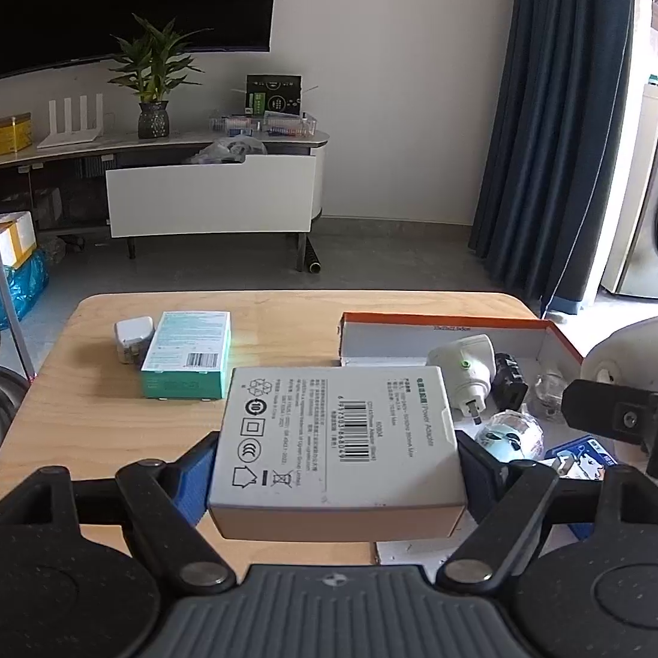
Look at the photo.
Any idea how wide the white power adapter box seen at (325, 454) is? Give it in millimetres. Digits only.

69

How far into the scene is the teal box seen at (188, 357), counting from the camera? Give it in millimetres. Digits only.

366

